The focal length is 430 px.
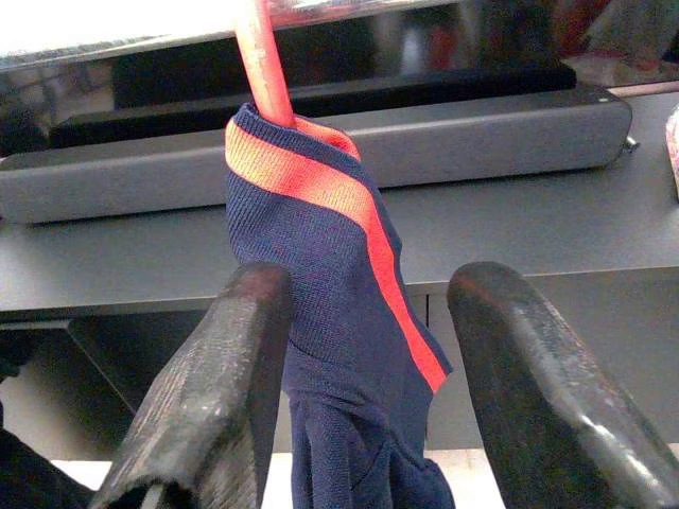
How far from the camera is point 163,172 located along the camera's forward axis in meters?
0.558

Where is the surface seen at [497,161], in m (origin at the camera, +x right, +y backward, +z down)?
(0.180, -0.504, -0.110)

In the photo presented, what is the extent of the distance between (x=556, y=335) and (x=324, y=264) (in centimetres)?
5.9

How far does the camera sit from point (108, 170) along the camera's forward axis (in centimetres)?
56.4

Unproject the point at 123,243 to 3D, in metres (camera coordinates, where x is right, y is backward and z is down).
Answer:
(-0.288, -0.562, -0.016)

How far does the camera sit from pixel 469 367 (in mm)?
94

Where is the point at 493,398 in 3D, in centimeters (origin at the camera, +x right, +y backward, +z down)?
(2.7, -7.7, 2.6)

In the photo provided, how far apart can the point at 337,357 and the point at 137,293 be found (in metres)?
0.427

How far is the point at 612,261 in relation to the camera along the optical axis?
0.401 meters

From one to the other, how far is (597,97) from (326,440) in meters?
0.531

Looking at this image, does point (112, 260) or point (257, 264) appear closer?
point (257, 264)

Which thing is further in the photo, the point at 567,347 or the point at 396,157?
the point at 396,157

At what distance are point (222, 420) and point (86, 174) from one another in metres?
0.625

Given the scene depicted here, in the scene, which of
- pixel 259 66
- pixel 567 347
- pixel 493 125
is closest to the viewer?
pixel 567 347

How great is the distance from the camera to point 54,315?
48.5 centimetres

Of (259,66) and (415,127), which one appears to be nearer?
(259,66)

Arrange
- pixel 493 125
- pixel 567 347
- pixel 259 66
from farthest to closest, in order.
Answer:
pixel 493 125 → pixel 259 66 → pixel 567 347

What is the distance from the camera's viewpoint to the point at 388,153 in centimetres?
50.8

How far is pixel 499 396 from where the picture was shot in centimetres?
7.5

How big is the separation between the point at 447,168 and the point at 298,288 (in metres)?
0.441

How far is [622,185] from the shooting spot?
494mm

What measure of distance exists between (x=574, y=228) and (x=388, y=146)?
219 millimetres

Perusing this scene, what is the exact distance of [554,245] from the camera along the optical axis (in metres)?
0.430
